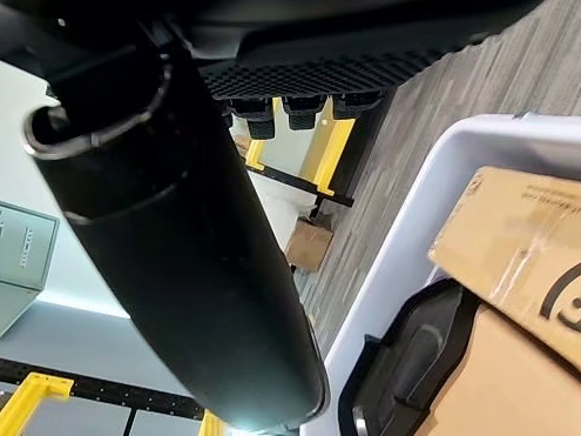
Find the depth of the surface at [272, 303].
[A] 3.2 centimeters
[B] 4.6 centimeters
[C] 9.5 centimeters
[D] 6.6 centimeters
D
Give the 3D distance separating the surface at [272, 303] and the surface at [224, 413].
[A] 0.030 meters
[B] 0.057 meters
A
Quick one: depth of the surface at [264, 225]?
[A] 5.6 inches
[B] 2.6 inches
B
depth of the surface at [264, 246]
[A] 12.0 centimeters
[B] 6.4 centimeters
B
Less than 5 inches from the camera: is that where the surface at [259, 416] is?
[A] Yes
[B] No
A
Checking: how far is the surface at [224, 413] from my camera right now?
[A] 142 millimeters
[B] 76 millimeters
B
